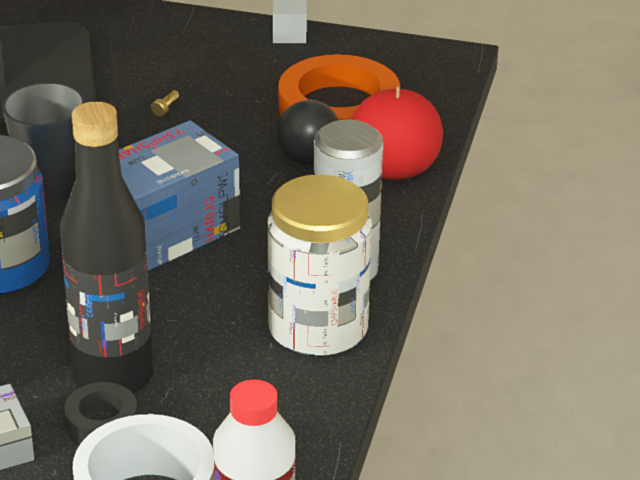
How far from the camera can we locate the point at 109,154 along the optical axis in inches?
48.53

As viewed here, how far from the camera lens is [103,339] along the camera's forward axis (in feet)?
4.280

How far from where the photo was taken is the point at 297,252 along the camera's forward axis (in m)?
1.319

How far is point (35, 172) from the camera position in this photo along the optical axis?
1.406 metres

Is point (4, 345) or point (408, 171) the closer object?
point (4, 345)

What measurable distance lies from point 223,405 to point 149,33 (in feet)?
1.833

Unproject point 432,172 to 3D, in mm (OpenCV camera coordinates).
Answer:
(99, -59, 1585)

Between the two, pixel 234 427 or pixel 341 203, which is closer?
pixel 234 427

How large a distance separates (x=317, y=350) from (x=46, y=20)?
0.588 meters

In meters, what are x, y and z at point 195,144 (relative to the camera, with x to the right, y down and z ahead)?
(-0.102, -0.078, 1.479)

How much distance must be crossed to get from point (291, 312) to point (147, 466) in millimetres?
169

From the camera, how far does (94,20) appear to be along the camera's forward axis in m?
1.796

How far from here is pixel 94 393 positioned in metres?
1.316

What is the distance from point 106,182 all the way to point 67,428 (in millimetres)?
189

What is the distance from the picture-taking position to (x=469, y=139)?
165.1cm

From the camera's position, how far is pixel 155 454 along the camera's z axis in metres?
1.262

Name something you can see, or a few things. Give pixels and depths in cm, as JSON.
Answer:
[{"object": "cup", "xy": [46, 131], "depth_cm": 148.7}, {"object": "ball", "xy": [302, 128], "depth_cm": 155.5}]
